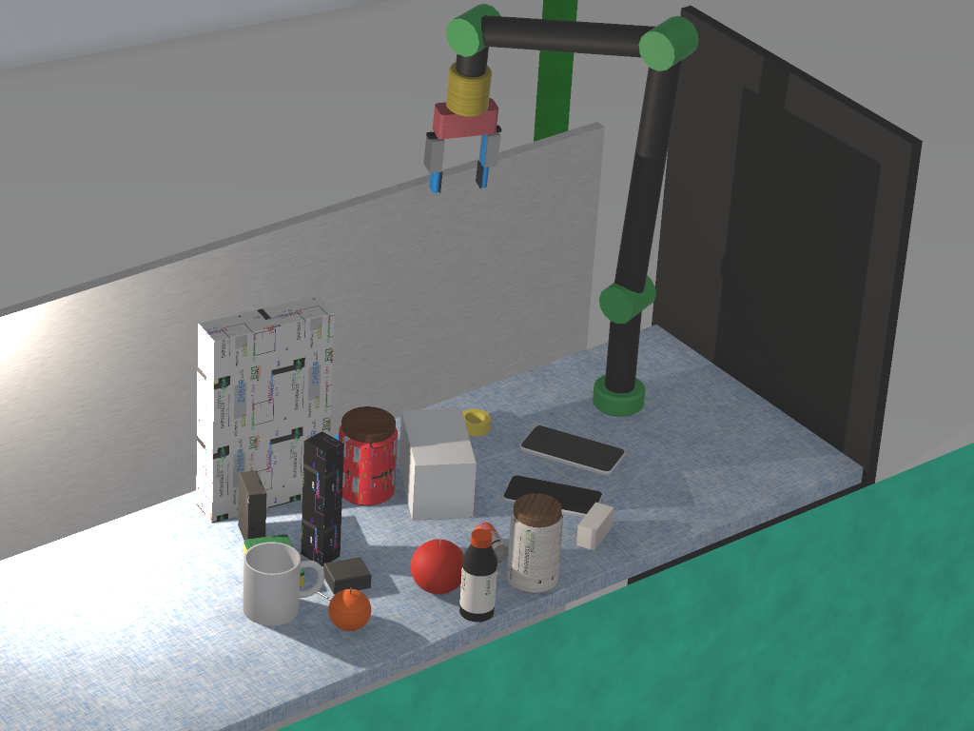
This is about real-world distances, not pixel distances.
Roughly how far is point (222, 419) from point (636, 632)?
0.775 m

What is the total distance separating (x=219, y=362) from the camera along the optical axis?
4.766m

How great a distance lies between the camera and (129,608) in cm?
472.0

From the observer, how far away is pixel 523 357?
5596 millimetres

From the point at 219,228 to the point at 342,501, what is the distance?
2519mm

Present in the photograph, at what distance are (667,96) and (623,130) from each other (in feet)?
9.858

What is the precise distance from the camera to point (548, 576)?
188.52 inches

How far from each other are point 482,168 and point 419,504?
1.999ft

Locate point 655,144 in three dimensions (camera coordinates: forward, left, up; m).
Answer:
(4.965, -0.253, 0.332)

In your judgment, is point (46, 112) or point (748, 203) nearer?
point (748, 203)

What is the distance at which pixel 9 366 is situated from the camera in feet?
16.085

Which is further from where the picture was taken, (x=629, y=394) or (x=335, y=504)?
(x=629, y=394)

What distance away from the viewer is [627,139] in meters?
7.884

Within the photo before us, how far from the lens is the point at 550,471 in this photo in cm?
507.7

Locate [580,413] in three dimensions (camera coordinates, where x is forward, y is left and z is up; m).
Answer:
(5.222, -0.148, -0.076)

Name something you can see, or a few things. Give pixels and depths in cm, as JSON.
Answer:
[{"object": "phone", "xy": [560, 492], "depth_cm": 501.5}, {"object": "jar", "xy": [368, 455], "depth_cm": 491.6}]

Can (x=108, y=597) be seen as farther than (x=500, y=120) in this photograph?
No

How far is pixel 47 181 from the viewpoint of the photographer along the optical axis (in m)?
7.559
